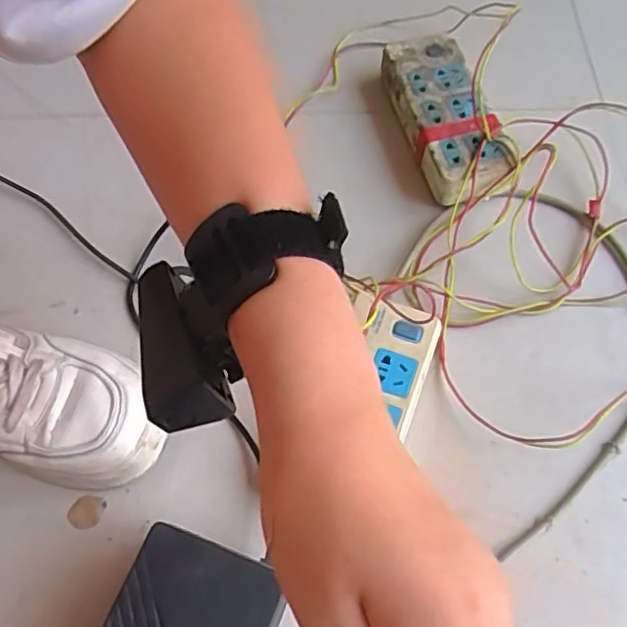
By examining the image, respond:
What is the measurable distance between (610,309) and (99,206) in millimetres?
465

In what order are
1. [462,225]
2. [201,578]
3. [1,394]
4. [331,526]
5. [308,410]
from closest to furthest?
[331,526], [308,410], [201,578], [1,394], [462,225]

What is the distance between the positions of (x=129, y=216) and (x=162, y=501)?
25.8cm

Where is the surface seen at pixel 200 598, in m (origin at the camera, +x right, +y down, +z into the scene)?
(-0.070, 0.176, 0.348)

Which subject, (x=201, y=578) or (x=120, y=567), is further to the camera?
(x=120, y=567)

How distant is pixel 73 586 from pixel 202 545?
116 mm

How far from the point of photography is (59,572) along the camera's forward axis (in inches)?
16.23

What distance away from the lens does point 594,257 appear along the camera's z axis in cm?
52.1

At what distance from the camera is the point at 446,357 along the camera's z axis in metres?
0.485

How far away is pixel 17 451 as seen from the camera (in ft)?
1.288

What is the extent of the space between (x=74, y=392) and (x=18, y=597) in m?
0.152

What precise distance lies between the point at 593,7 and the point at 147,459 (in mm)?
1197

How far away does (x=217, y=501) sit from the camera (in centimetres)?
43.3

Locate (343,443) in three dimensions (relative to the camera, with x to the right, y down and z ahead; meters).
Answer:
(0.009, 0.041, 0.180)

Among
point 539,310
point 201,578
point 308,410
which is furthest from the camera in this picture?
point 539,310

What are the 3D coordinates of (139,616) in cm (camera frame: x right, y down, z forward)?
(-10.6, 18.4, 34.3)

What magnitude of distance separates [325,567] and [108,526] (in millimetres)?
318

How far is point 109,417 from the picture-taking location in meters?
0.406

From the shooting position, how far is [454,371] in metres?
0.482

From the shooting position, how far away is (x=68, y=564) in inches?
16.31

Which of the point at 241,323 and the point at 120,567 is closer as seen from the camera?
the point at 241,323

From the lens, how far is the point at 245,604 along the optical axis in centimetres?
34.8
